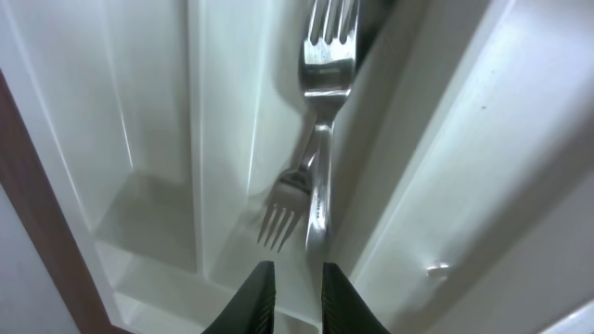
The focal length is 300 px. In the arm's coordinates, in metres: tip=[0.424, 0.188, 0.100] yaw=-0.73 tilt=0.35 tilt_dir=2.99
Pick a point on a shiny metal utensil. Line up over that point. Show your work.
Shiny metal utensil: pixel (329, 46)
Where the gripper would land: (347, 127)
Offset right in the image ≈ -0.015 m
Offset up in the image ≈ 0.043 m
Image right, in the arm's axes = (cos(yaw), sin(yaw)) = (cos(-0.73), sin(-0.73)) = (0.745, -0.667)
Image up, in the arm's axes = (-sin(yaw), cos(yaw)) = (0.667, 0.745)
Move = offset right × image right + offset up × image up = -0.015 × (0.745, -0.667) + 0.043 × (0.667, 0.745) = (0.018, 0.042) m
New position = tip + move = (0.424, 0.188) + (0.018, 0.042) = (0.442, 0.230) m
Length of the move = √(0.018² + 0.042²) = 0.046 m
Lined up already (within 0.02 m)? 0.046 ≥ 0.02, so no
